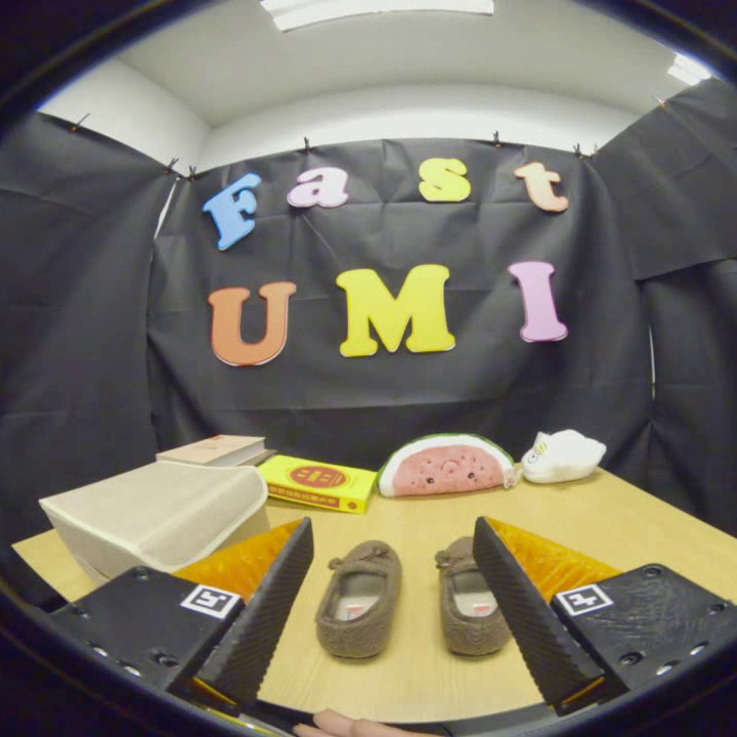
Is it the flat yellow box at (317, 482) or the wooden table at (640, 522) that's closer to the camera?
wooden table
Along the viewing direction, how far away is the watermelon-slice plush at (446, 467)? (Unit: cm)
66.6
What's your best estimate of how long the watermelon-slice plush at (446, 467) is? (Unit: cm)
28.1
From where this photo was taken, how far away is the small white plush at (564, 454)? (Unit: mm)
641
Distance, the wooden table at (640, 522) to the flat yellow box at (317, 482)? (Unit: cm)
64.6
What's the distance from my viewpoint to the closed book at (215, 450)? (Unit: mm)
667
